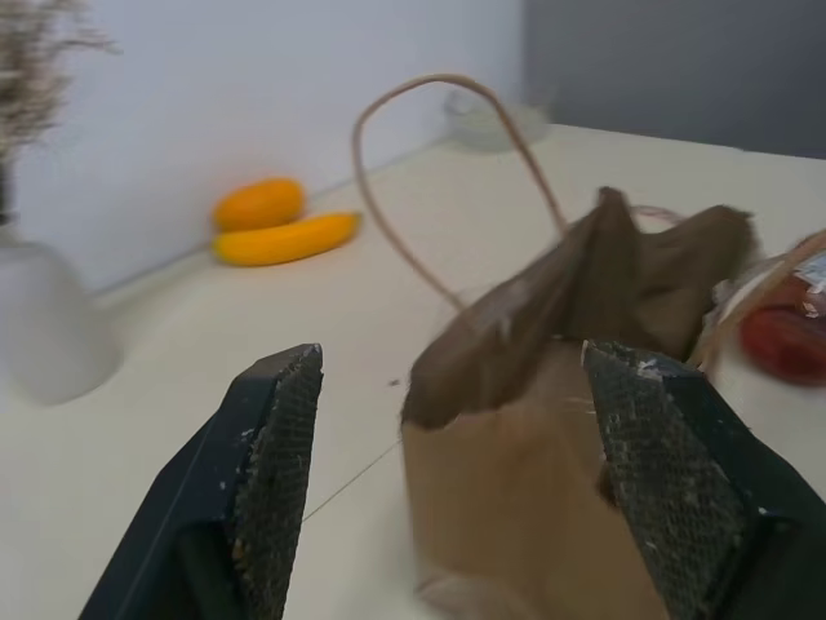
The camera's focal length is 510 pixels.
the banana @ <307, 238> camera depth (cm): 56.8
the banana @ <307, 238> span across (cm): 4.1
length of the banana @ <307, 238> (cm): 16.6
